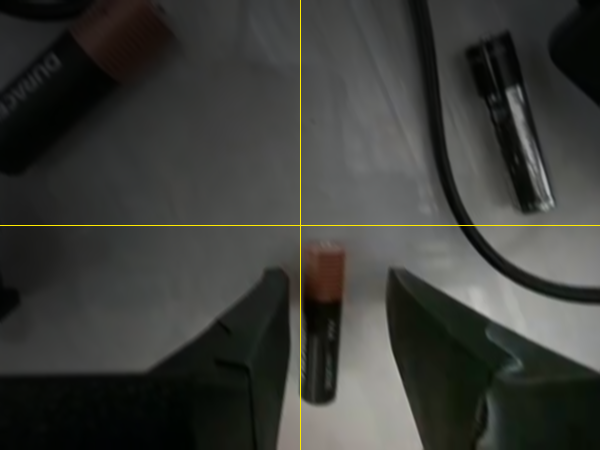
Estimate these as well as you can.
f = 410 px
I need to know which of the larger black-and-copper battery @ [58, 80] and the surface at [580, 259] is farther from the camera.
As for the larger black-and-copper battery @ [58, 80] and the surface at [580, 259], the farther away is the surface at [580, 259].
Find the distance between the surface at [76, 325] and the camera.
The surface at [76, 325] sits 0.113 metres from the camera.
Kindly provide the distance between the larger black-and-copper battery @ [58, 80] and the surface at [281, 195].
Taking depth into account, the larger black-and-copper battery @ [58, 80] and the surface at [281, 195] are 0.057 metres apart.
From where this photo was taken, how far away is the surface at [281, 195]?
The camera is separated from the surface at [281, 195] by 0.108 metres.
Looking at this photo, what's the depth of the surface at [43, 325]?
Measured from the camera, the surface at [43, 325] is 0.112 metres away.
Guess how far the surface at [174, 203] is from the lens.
The camera sees the surface at [174, 203] at a depth of 0.107 metres.
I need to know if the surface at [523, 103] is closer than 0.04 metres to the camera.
no
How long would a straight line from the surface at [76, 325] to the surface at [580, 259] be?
A straight line from the surface at [76, 325] to the surface at [580, 259] would be 0.144 metres long.
